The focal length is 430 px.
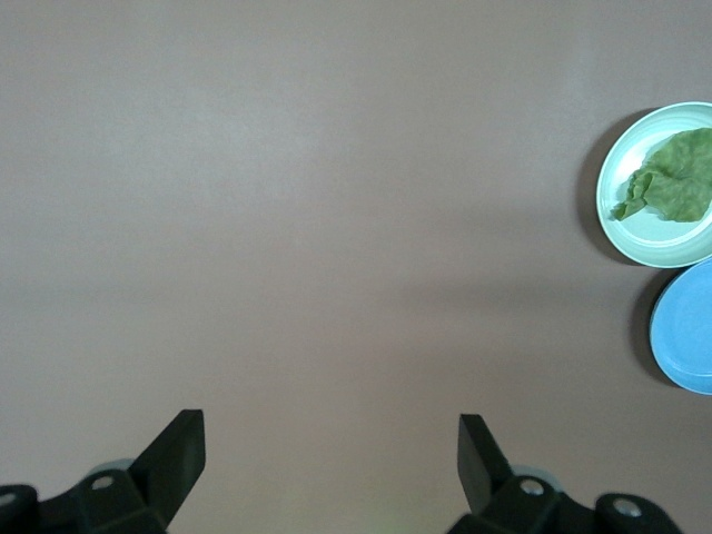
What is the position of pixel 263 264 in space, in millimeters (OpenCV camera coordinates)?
(-130, -10, 583)

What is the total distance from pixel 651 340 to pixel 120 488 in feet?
2.120

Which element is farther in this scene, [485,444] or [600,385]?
[600,385]

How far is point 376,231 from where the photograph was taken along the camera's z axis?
56.8 centimetres

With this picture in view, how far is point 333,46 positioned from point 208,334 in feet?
1.358

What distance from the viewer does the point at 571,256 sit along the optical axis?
57.0 cm

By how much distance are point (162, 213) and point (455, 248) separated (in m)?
0.391

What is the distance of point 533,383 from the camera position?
609 mm

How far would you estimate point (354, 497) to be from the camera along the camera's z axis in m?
0.657

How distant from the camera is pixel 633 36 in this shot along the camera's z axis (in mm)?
512

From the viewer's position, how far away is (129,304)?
600 millimetres

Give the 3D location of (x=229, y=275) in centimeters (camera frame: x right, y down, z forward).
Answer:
(-17.7, 0.5, 58.7)

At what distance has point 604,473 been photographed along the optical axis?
0.636 m

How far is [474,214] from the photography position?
561 mm

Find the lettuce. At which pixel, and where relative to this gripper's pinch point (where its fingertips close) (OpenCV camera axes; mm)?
(673,187), offset (397, -166, 362)

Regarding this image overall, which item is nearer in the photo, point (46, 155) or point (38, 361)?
point (46, 155)

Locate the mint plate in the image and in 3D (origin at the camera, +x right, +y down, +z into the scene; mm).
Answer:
(642, 240), at (363, -40, 548)

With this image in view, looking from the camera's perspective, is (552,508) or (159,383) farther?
(159,383)

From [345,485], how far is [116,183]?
54.1 centimetres
